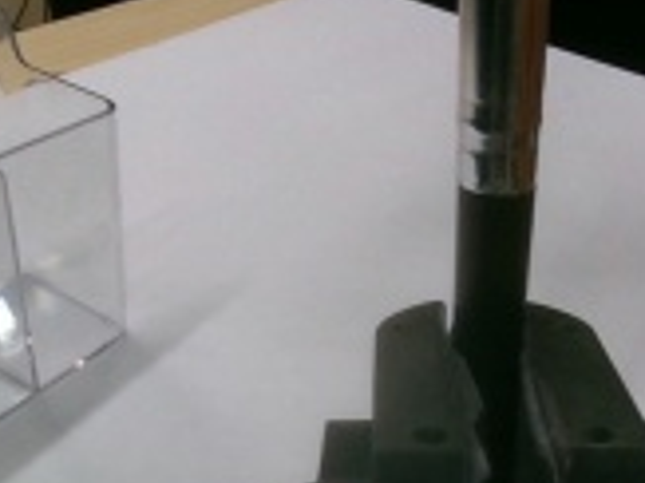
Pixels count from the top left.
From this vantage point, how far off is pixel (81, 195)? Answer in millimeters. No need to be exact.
Approximately 259 millimetres
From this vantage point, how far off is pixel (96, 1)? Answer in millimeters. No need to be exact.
Approximately 1434 millimetres
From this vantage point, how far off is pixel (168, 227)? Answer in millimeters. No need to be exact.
Approximately 364 millimetres
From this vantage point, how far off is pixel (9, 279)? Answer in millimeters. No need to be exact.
Approximately 246 millimetres
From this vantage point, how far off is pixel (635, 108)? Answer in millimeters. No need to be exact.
Approximately 516 millimetres
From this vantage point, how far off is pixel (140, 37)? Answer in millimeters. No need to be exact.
Approximately 583 millimetres
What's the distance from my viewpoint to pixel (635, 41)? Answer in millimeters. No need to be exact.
Approximately 1012 millimetres
